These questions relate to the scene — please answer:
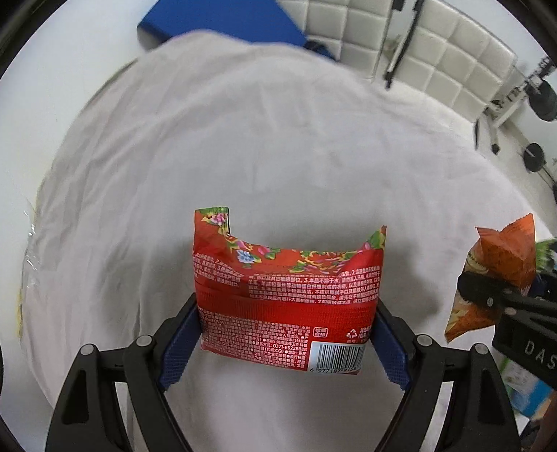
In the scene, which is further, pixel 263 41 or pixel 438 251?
pixel 263 41

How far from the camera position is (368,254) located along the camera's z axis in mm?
83

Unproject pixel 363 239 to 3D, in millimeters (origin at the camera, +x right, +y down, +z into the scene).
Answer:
(76, 12, 191)

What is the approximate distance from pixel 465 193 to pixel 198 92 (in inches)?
13.81

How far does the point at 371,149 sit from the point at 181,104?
0.751ft

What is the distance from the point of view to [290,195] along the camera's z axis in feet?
0.664

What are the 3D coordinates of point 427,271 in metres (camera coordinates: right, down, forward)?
(0.146, 0.043, 0.181)

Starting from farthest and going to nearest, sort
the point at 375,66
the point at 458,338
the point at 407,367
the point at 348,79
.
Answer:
the point at 375,66 > the point at 348,79 > the point at 458,338 > the point at 407,367

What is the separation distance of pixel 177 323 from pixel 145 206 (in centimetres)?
16.6

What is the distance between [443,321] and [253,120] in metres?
0.294

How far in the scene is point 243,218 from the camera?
0.198m

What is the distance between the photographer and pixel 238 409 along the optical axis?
0.155 metres

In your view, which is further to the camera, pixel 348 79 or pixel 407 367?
pixel 348 79

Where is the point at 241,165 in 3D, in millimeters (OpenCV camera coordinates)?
(-36, -59, 210)

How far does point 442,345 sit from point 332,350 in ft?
0.589

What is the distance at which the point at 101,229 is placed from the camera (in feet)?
0.647

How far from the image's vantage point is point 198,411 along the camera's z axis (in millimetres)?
154

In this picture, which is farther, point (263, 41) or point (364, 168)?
point (263, 41)

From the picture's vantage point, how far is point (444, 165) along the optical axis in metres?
0.205

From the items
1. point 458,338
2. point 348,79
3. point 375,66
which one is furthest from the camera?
point 375,66

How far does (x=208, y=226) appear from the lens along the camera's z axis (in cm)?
9.9

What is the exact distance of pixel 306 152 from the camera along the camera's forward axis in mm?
212

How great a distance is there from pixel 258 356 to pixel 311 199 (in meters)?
0.145
